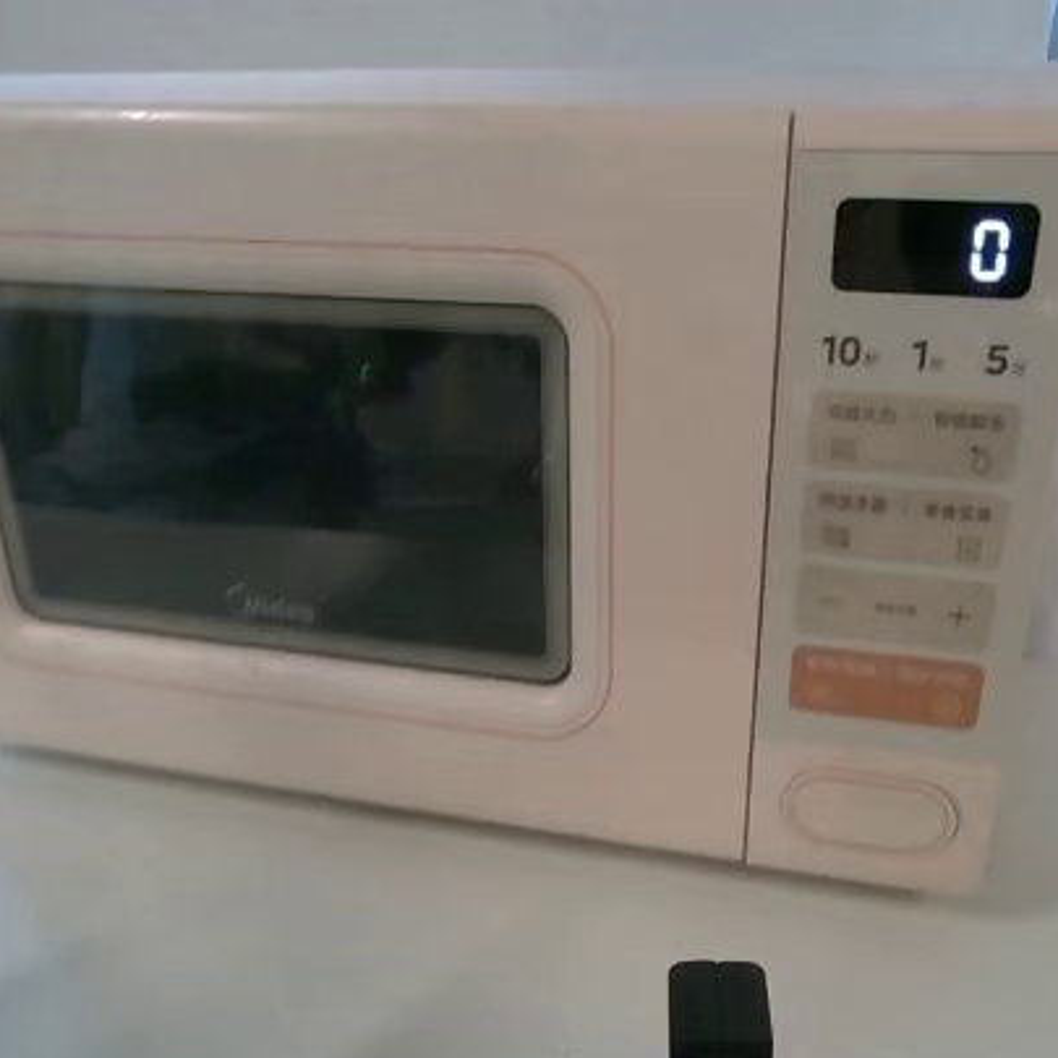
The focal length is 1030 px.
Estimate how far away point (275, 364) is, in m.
0.331
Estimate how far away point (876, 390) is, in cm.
28.7
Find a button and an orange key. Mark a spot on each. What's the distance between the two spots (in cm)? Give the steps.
Button: pixel (873, 808), depth ≈ 33.7 cm
Orange key: pixel (889, 690), depth ≈ 32.0 cm
Offset in the image plane ≈ 3.9 cm
Depth offset = 33.7 - 32.0 = 1.7 cm
Distance = √(offset in the image plane² + depth offset²) = √(3.9² + 1.7²) = 4.3 cm
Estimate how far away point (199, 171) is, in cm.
30.6
